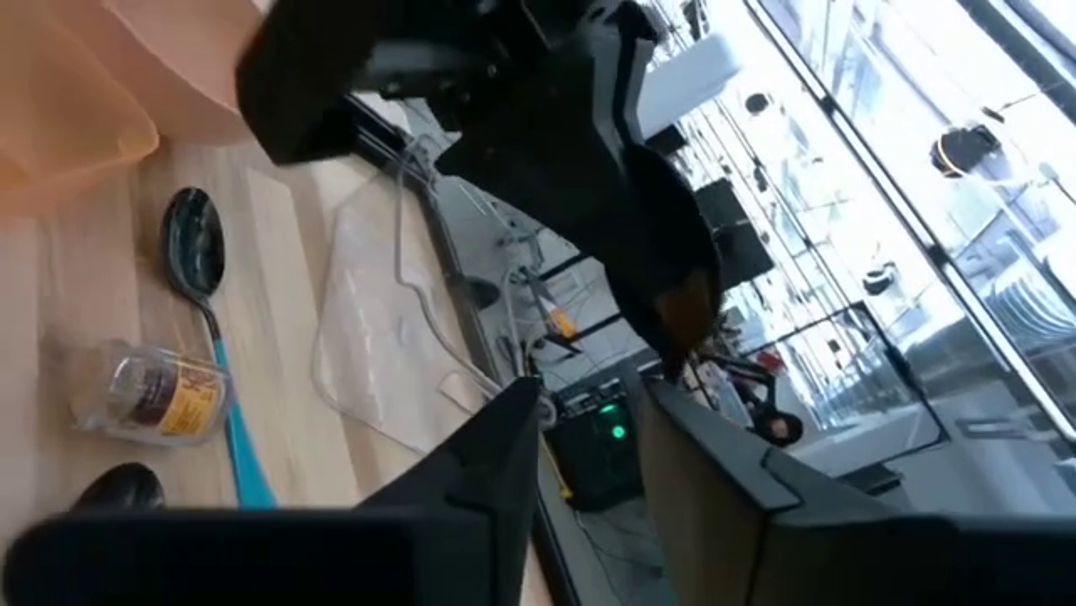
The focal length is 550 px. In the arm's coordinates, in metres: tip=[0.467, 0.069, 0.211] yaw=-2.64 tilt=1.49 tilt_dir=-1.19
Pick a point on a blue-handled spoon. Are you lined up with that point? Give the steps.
Blue-handled spoon: at (192, 253)
Spot straight below the gripper: below the picture
Offset right in the picture: about -0.072 m
Offset up in the picture: about 0.201 m
Picture right, in the arm's axes = (cos(yaw), sin(yaw)) = (cos(-2.64), sin(-2.64)) = (-0.877, -0.481)
Picture up, in the arm's axes = (-sin(yaw), cos(yaw)) = (0.481, -0.877)
Move = offset right * picture right + offset up * picture up = -0.072 * (-0.877, -0.481) + 0.201 * (0.481, -0.877) = (0.160, -0.142) m
Goal = tip + move = (0.467, 0.069) + (0.160, -0.142) = (0.627, -0.073) m
Length of the move = sqrt(0.160^2 + (-0.142)^2) = 0.214 m
Lined up (within 0.02 m)? 0.214 >= 0.02, so no
